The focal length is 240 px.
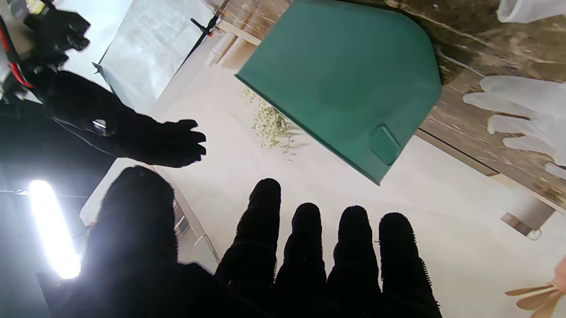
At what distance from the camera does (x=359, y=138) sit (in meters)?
0.235

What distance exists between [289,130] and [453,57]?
53.5cm

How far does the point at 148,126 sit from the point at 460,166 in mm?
591

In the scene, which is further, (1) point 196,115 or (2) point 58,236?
(2) point 58,236

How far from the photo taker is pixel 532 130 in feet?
0.812

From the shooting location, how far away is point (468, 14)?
0.186 m

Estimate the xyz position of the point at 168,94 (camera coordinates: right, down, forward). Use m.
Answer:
(-0.561, -0.327, 1.143)

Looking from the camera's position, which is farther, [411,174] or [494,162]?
[411,174]

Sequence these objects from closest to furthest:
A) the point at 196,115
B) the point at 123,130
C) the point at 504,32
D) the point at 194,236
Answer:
1. the point at 504,32
2. the point at 123,130
3. the point at 194,236
4. the point at 196,115

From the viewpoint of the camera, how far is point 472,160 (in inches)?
18.43

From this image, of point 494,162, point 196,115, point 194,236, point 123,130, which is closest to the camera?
point 123,130

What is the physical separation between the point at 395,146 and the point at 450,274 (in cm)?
35.9

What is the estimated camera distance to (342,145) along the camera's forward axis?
0.756ft

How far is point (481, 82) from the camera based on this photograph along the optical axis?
0.241 m

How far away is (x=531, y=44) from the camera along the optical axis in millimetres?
172

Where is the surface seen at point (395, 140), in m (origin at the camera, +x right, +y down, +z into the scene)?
(0.126, -0.026, 0.279)

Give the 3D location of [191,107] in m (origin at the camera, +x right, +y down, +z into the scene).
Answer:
(-0.403, -0.237, 1.021)

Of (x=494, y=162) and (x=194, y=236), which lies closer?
(x=494, y=162)

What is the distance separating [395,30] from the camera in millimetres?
227

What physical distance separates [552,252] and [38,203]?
324.0 centimetres

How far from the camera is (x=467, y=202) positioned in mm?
495

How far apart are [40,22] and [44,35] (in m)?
0.013

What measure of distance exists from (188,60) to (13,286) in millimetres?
2292
